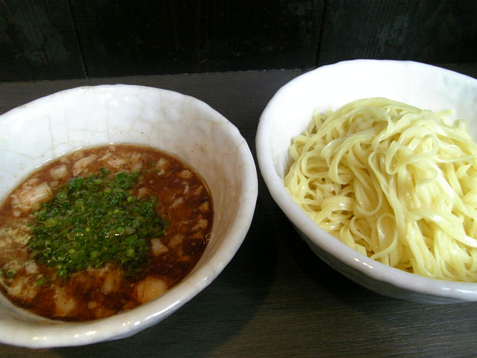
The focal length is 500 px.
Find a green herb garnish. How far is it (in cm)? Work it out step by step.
Pixel: (95, 225)
Edges: (29, 240), (156, 213)
Size in the image = √((156 − 29)² + (240 − 213)²) = 130 px
Actual size ≈ 7.8 cm
Depth = focal length × actual size ÷ size in the image = 500 × 7.8 ÷ 130 = 30.0 cm
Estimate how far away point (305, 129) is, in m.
0.381
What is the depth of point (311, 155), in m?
0.347
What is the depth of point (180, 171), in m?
0.338
